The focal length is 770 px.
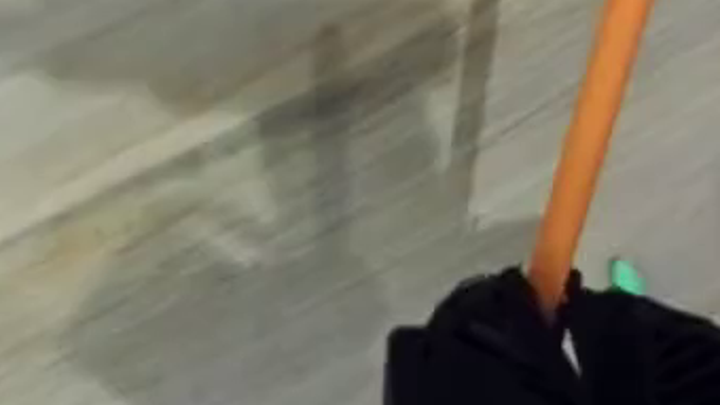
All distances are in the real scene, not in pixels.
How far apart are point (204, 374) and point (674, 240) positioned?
0.183m

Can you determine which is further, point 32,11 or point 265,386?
point 265,386

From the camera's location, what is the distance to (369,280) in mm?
279

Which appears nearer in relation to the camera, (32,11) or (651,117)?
(32,11)

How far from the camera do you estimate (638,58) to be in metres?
0.283

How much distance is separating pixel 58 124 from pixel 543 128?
0.168 m

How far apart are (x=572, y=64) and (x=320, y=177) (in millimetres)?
100

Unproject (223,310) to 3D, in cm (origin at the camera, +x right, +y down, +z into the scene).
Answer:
(-4.8, 3.9, 27.4)

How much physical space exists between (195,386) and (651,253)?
0.177m

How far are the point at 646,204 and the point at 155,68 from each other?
0.185 meters

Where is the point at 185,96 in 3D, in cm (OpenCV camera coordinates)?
(-5.9, -3.6, 26.5)

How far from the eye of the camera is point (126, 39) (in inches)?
10.26

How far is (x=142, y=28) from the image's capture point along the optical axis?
0.261 meters

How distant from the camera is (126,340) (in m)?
0.270

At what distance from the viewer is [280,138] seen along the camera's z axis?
270mm

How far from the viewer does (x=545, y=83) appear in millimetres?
280

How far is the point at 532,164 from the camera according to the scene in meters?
0.282

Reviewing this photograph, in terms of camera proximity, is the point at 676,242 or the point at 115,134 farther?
the point at 676,242

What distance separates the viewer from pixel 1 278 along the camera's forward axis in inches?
10.37

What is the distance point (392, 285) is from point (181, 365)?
3.19 inches

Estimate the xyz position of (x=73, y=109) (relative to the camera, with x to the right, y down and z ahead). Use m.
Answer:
(-0.095, -0.031, 0.261)
